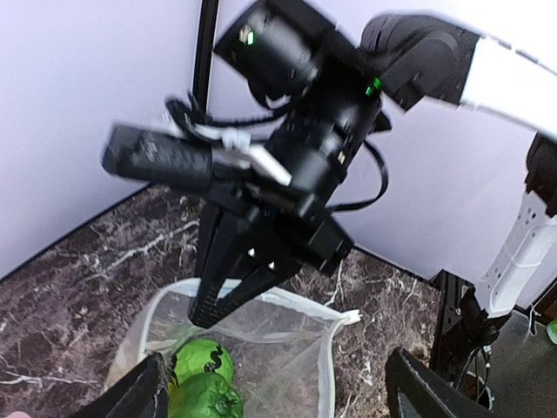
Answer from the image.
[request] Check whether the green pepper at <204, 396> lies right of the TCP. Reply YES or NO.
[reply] NO.
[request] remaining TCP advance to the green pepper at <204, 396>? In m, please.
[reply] Looks like 0.096 metres.
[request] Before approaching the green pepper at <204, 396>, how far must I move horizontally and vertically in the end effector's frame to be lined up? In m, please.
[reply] Go 0.071 metres left and 0.191 metres down.
